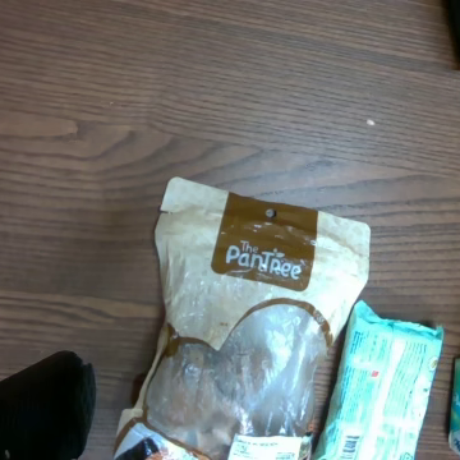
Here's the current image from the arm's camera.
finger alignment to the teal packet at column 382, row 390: Right 2.8 inches and down 6.7 inches
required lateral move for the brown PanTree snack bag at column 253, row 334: Left
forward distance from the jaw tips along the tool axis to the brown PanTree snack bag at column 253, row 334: 6.0 inches
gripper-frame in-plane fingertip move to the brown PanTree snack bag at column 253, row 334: Left 0.9 inches and down 4.5 inches
